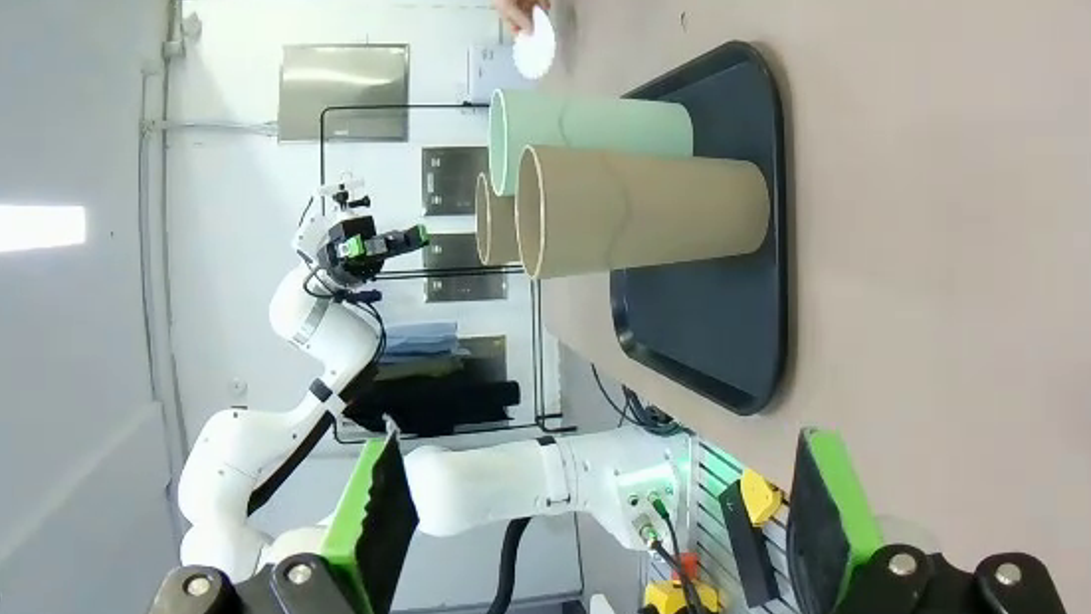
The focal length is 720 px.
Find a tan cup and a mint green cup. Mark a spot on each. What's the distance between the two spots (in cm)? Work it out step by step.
Tan cup: at (596, 210), depth ≈ 42.4 cm
Mint green cup: at (527, 117), depth ≈ 53.0 cm
Gap in the image plane ≈ 9.2 cm
Depth gap = 53.0 − 42.4 = 10.6 cm
Straight-line distance = √(gap in the image plane² + depth gap²) = √(9.2² + 10.6²) = 14.0 cm
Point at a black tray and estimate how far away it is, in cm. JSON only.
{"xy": [703, 321], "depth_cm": 56.7}
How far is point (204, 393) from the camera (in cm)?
386.0
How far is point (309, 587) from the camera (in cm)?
8.9
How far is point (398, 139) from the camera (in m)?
4.207
